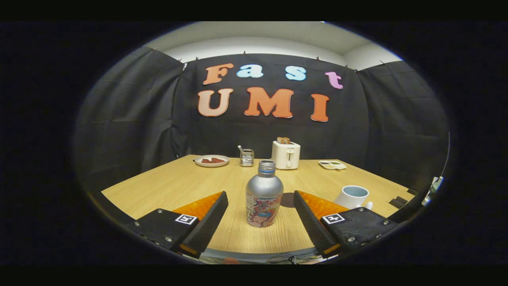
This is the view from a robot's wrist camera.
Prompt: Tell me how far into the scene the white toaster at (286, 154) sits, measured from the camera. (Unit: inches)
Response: Around 23.4 in.

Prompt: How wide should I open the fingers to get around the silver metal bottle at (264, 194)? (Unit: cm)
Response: Around 6.1 cm.

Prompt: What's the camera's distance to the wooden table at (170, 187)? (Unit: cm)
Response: Around 35.0 cm.

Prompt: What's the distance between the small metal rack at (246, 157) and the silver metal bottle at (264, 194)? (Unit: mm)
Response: Around 454 mm.

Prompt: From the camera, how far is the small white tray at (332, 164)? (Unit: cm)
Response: Around 65.5 cm.

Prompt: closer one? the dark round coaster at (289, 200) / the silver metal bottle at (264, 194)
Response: The silver metal bottle.

